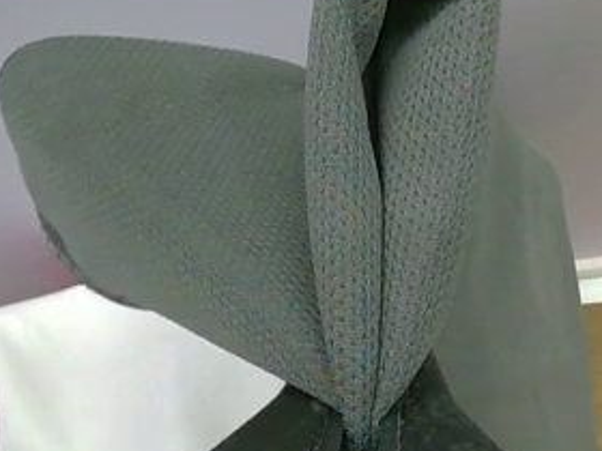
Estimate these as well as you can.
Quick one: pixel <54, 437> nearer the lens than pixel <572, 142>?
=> No
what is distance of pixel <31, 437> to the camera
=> Approximately 36.3 cm
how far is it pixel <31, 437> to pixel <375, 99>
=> Approximately 30.1 cm
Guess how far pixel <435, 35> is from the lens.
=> Approximately 10.7 cm
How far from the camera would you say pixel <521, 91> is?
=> Approximately 27.1 cm
